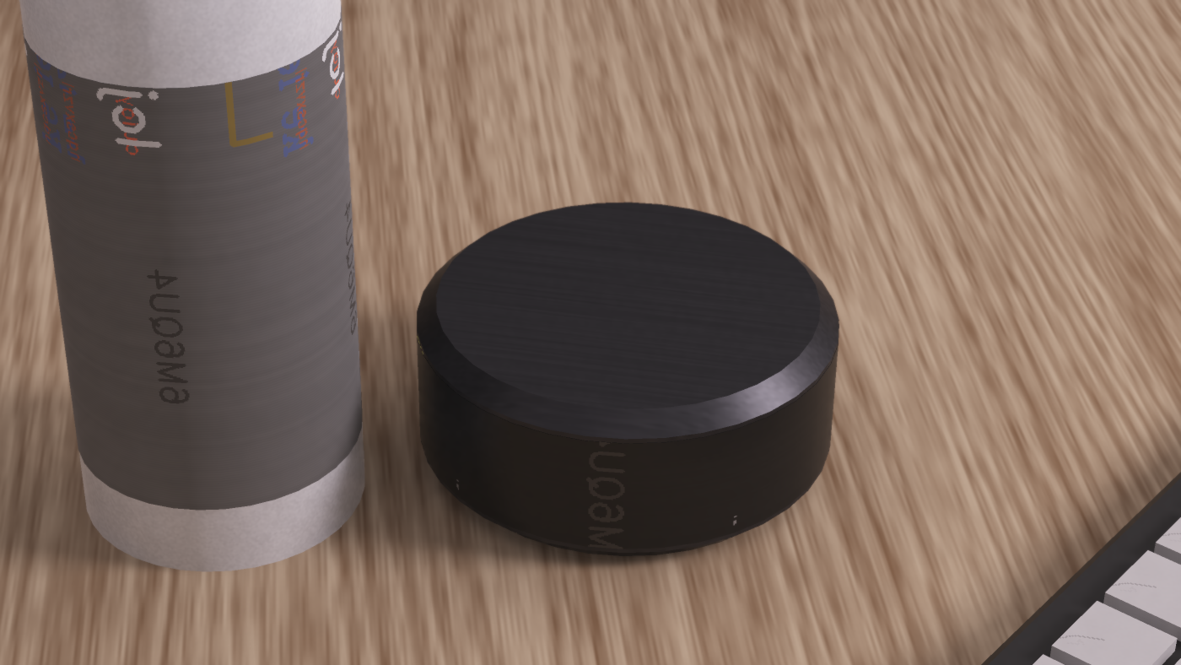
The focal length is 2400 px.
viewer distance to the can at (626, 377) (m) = 0.456
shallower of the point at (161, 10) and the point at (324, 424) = point at (161, 10)
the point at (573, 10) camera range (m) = 0.671
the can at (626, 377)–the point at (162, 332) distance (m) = 0.088
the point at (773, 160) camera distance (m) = 0.600
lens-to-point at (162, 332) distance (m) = 0.432
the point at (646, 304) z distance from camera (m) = 0.478
